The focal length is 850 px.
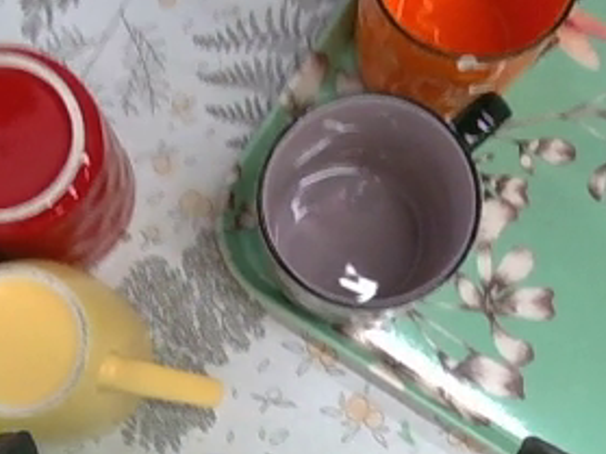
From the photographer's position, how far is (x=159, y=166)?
433 mm

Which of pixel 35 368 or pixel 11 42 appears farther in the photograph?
pixel 11 42

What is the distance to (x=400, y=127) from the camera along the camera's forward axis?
36.8 cm

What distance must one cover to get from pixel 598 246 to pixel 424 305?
0.309 ft

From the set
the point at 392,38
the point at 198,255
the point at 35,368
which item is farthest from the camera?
the point at 198,255

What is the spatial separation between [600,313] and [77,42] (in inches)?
11.75

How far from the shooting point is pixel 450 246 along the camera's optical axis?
35.6cm

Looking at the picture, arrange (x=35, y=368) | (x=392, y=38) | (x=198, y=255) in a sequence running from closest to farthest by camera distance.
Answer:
(x=35, y=368), (x=392, y=38), (x=198, y=255)

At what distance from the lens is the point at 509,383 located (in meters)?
0.415

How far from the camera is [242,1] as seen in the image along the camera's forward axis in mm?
456

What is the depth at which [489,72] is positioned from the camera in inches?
14.43

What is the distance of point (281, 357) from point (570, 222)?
0.161 metres

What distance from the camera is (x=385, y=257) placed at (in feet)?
1.371

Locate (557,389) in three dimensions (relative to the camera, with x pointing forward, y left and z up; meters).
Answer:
(0.416, -0.126, -0.081)

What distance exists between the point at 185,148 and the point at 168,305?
0.080m

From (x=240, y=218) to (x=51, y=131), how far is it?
10.9cm

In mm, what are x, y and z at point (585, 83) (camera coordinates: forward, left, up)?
(452, -145, 72)

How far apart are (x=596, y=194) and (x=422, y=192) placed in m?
0.101

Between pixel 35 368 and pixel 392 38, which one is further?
pixel 392 38

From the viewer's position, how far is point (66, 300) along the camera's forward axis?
31.2 cm

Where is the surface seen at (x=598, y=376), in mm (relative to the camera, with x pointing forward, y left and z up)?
(419, -147, -75)

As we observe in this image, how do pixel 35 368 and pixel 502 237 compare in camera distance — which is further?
pixel 502 237

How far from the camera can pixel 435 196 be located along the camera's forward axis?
38.6cm
